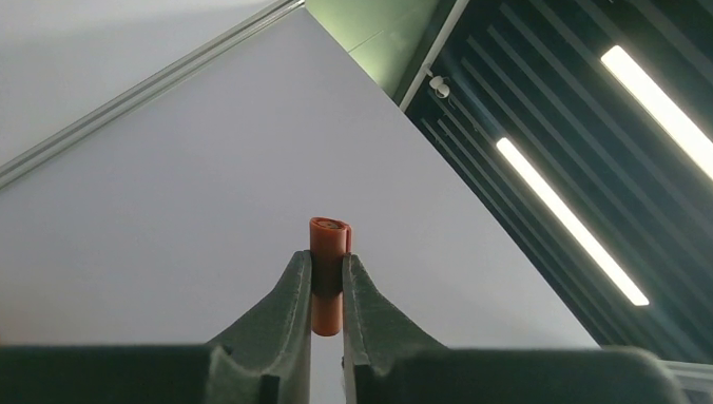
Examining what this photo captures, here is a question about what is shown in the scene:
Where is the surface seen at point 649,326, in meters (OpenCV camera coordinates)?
(1.673, 0.714, 2.642)

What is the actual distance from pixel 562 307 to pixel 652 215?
1.582 meters

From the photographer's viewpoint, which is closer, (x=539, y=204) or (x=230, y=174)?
(x=230, y=174)

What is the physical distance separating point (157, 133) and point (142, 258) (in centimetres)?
26.3

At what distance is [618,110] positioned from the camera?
2.016 meters

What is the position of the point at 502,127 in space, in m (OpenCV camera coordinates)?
(0.853, -0.438, 2.695)

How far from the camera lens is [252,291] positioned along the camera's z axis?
873 mm

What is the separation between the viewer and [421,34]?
2.531m

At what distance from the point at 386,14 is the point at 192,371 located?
222.6 cm

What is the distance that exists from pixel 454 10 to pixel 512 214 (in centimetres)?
143.4

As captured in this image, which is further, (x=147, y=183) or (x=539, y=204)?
(x=539, y=204)

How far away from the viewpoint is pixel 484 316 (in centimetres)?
92.9

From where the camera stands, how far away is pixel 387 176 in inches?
38.48

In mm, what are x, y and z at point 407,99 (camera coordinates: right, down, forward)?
(331, -670, 2994)

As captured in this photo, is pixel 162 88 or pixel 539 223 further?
pixel 539 223

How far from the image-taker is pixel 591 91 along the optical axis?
2.057m

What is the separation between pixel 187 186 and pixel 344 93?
1.299ft

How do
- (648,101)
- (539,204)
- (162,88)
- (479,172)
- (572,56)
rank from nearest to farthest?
(162,88) → (648,101) → (572,56) → (539,204) → (479,172)

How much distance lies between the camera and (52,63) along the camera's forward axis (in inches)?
28.70

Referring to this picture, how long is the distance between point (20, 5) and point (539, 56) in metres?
2.149

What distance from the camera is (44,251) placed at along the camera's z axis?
82.7 cm

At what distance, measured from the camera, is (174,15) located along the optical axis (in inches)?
32.86

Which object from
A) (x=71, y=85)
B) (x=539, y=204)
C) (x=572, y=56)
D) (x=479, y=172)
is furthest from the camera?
(x=479, y=172)
